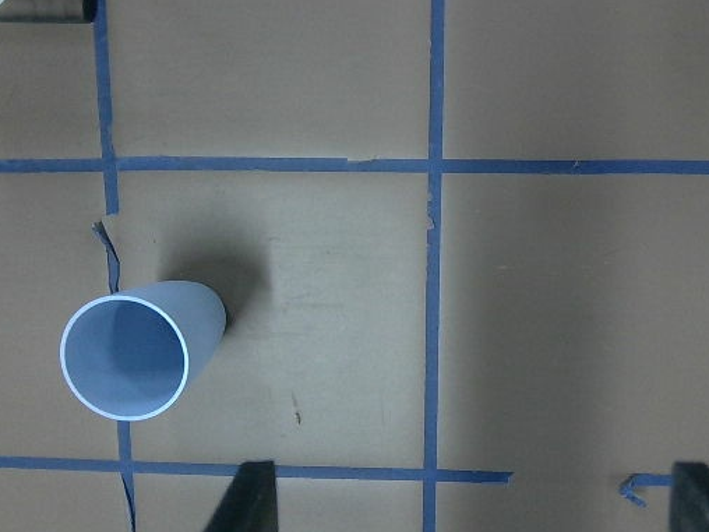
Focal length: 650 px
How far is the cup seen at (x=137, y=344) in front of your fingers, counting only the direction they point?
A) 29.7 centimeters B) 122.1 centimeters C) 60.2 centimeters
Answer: A)
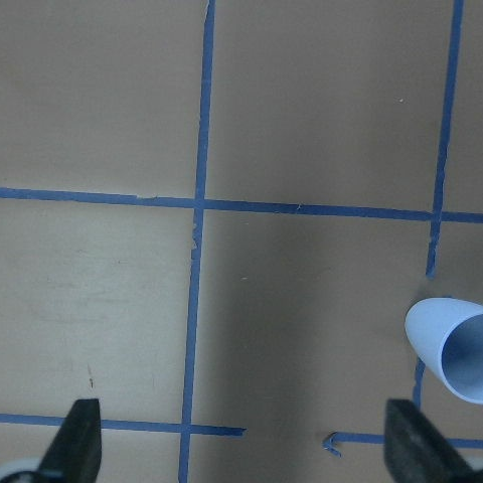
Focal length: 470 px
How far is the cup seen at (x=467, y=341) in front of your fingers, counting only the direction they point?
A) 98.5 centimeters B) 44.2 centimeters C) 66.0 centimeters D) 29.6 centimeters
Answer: D)
